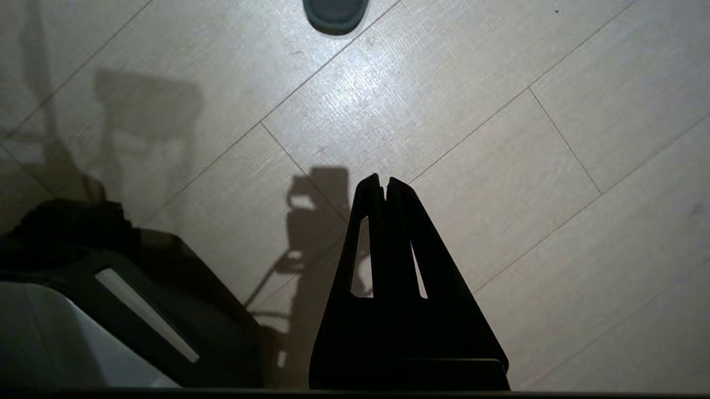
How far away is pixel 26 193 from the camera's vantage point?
1.606ft

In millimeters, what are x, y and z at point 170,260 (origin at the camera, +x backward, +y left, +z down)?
(-520, 276, 89)

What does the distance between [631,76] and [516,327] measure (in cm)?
40.6

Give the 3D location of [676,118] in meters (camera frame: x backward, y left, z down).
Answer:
(-0.512, -0.459, -0.117)

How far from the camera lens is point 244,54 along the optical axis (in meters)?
0.467

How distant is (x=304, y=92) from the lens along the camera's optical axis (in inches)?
18.90

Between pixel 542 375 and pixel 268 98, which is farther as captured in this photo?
pixel 542 375

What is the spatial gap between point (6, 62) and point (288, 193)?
393mm

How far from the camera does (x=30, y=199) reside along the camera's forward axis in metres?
0.492

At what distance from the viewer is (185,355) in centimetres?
32.2

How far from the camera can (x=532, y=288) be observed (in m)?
0.560

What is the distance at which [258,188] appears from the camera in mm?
504

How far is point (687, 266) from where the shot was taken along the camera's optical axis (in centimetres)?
56.5

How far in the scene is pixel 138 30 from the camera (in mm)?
454

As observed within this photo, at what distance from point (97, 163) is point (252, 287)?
0.275m

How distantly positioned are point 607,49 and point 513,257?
1.048 feet

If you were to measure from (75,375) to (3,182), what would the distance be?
0.373m

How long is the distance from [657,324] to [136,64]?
2.894 ft

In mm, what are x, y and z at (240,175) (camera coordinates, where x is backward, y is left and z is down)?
(-499, 165, -34)

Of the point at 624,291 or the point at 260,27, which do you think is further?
the point at 624,291
